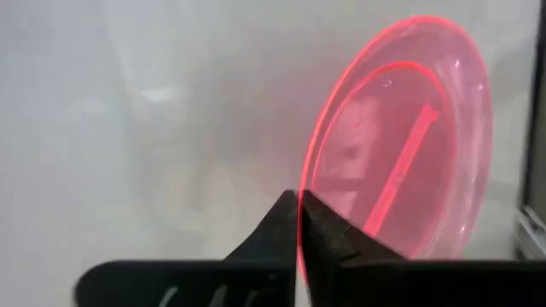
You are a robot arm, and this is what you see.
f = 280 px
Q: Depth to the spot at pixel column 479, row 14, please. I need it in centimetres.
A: Approximately 19.3 centimetres.
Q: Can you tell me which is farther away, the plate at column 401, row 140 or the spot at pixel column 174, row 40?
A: That would be the plate at column 401, row 140.
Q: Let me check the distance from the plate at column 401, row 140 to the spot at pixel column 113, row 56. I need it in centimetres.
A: About 18.7 centimetres, straight-line.
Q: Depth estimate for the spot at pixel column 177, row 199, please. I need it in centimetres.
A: Maybe 17.3 centimetres.
